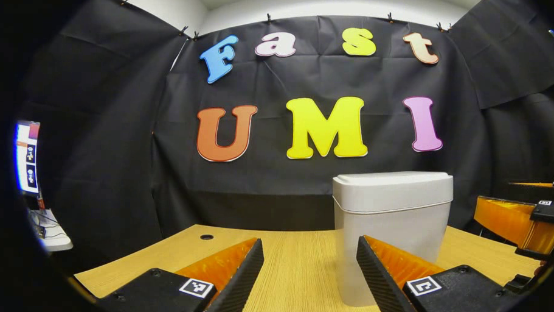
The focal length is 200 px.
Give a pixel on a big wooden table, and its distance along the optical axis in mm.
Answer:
(303,295), 299 mm

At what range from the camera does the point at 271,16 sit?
0.91 metres

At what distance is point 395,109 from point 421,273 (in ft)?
2.76

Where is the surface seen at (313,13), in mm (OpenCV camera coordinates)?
(167, -1005, 877)

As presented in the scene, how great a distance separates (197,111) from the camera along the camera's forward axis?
87.2 centimetres

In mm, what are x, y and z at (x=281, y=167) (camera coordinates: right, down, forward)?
(19, 51, 782)

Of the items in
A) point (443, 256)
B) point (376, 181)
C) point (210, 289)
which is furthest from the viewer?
point (443, 256)

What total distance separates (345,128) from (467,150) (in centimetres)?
60.7

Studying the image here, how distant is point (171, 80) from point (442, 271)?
1.16 meters

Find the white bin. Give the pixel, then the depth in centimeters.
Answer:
(391, 234), 20.5 centimeters

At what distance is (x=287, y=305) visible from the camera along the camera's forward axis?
265mm

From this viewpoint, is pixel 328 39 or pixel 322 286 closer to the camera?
pixel 322 286

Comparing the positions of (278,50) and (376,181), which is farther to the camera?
(278,50)

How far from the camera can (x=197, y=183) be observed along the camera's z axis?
814 millimetres

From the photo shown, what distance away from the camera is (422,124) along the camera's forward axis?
0.66 metres

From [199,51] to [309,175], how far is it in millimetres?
996

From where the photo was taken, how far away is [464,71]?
56.0 centimetres

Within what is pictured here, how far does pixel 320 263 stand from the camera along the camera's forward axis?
0.43 metres

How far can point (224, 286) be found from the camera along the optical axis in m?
0.08
